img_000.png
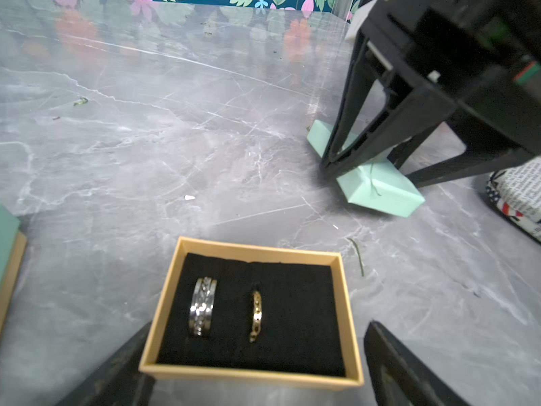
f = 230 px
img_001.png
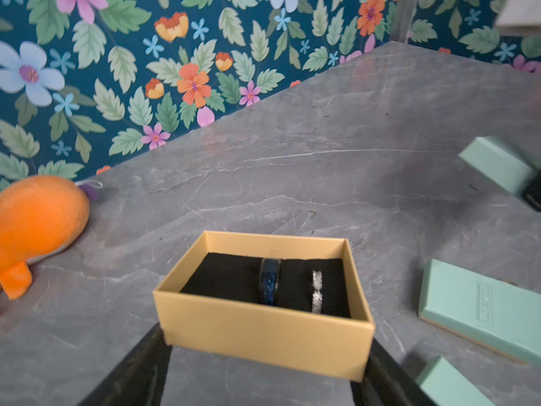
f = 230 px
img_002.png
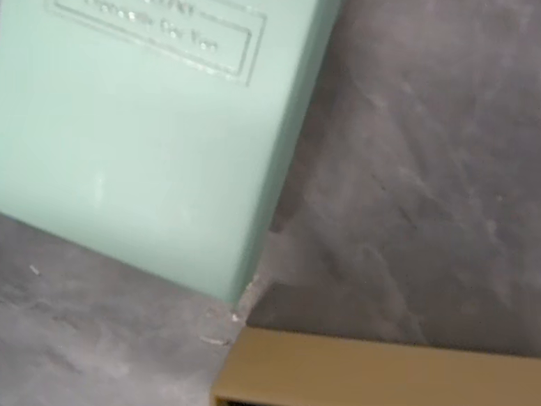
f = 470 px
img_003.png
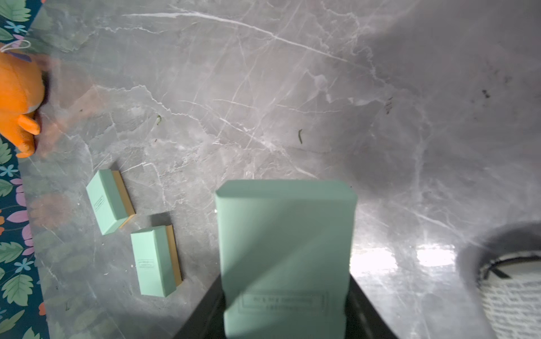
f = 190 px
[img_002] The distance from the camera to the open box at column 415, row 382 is 9.4 cm.
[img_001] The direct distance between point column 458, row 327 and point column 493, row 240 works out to 12.1 cm.
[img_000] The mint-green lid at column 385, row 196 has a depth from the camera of 14.3 cm.
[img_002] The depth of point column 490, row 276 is 10.2 cm.
